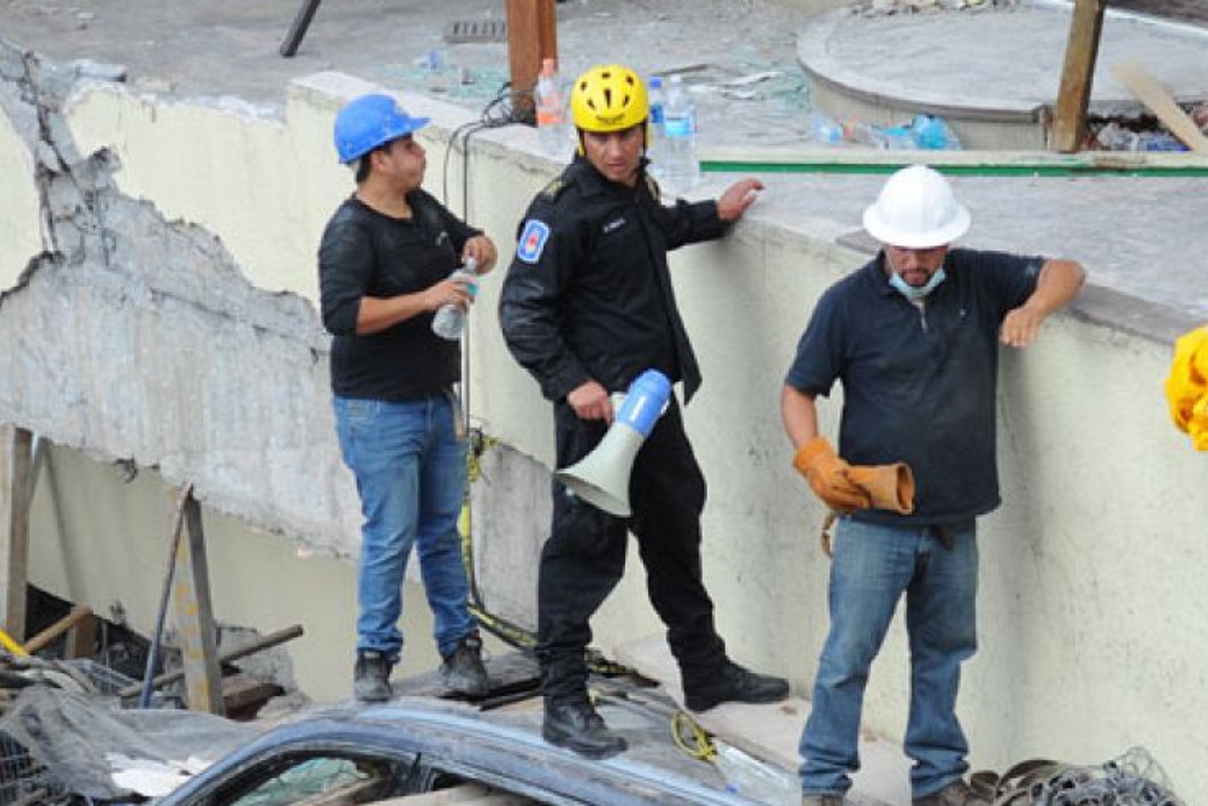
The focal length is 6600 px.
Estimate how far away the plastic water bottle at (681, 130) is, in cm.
2135.9
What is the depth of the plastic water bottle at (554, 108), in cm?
2248.4
